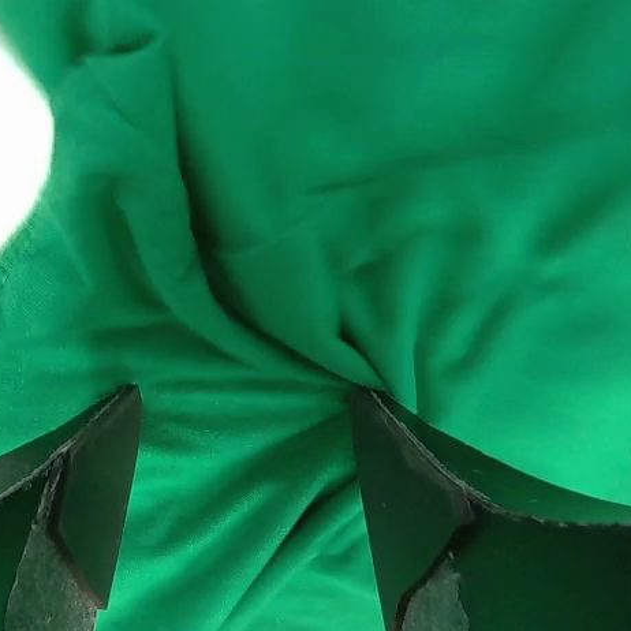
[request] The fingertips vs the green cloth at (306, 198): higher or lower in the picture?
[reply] lower
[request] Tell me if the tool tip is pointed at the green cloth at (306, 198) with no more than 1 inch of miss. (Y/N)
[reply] N
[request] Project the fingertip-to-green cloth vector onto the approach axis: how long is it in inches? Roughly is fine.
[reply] 1 inch
